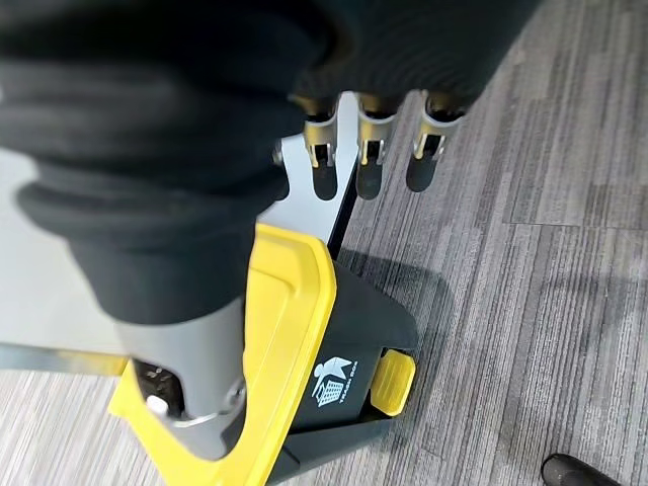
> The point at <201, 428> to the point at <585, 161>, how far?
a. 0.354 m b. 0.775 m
b
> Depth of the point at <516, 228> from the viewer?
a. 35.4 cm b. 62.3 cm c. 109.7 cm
b
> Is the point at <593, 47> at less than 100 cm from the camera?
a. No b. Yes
b
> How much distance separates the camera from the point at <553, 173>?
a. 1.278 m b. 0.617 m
b
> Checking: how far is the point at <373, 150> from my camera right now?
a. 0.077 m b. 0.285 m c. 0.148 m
c
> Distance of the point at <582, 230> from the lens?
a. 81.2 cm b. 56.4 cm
b
